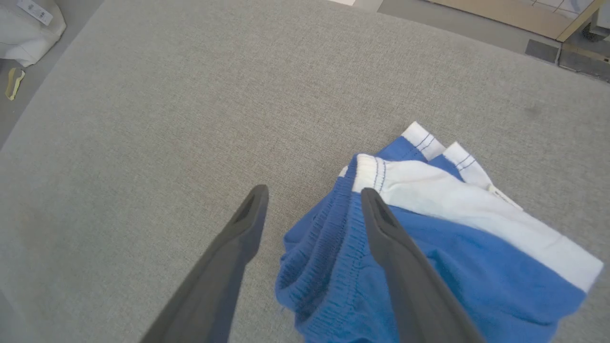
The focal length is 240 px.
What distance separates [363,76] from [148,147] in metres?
0.229

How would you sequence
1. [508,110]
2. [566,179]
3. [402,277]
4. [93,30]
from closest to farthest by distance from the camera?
[402,277], [566,179], [508,110], [93,30]

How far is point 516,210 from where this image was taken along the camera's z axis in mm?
132

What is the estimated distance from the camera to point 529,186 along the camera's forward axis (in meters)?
0.170

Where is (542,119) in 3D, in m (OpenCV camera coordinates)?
(0.194, -0.041, 0.185)

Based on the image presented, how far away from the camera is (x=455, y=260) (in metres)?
0.123

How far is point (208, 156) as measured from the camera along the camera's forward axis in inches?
8.81

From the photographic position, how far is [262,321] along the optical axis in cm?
17.7

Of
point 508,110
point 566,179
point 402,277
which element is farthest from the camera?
point 508,110

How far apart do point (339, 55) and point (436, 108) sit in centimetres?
10.6

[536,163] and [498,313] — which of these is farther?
[536,163]

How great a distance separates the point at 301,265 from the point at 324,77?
6.82 inches

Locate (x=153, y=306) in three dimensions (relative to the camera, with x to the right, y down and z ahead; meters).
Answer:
(-0.131, 0.118, 0.198)

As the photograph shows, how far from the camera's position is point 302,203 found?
7.65 inches

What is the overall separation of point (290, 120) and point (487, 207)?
0.528 ft

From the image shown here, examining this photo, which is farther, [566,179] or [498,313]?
[566,179]

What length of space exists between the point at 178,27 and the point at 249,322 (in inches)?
13.41

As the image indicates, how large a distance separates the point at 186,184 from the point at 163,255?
6.6cm

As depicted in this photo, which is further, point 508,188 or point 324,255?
point 508,188

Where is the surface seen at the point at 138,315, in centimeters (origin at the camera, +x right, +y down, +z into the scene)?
(-14.6, 12.8, 20.0)

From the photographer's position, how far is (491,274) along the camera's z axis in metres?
0.117

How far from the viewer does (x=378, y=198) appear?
0.097 m

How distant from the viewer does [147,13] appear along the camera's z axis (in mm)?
319
